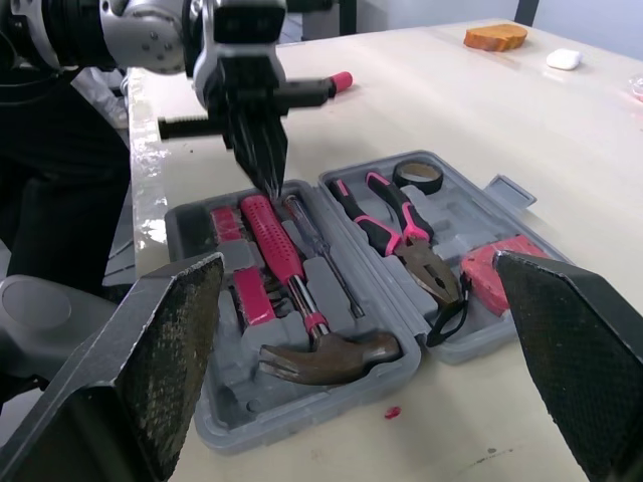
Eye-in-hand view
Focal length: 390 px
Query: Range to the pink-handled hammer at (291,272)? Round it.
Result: around 26 centimetres
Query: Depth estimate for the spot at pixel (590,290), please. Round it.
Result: around 7 centimetres
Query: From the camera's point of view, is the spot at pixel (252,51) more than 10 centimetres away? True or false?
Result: true
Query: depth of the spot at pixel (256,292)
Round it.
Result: around 25 centimetres
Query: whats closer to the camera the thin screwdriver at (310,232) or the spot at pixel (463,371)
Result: the spot at pixel (463,371)
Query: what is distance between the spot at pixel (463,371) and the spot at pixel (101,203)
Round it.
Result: around 85 centimetres
